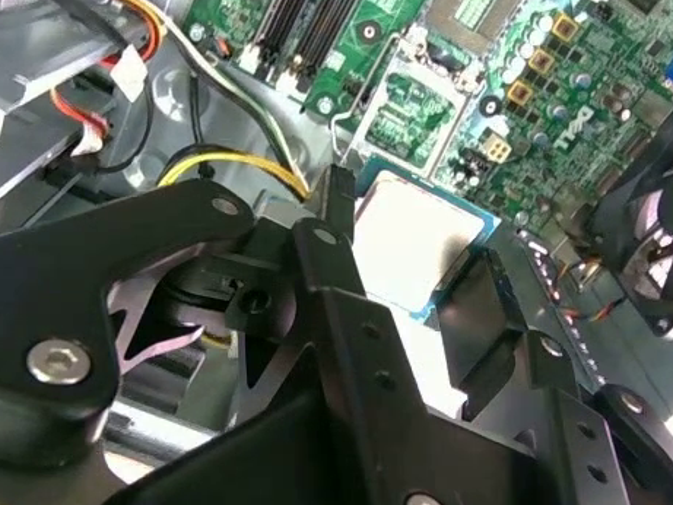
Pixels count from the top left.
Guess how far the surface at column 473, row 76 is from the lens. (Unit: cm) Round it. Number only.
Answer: 30
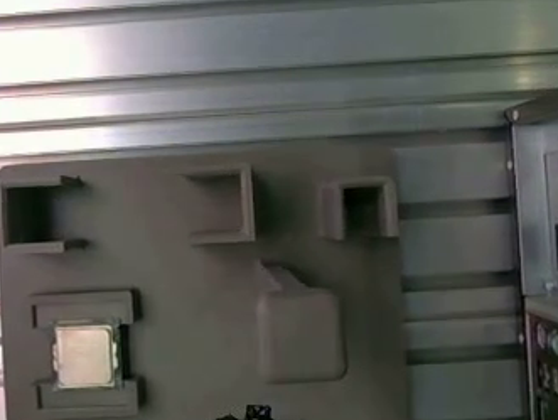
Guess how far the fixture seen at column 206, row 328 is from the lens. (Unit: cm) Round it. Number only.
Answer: 36
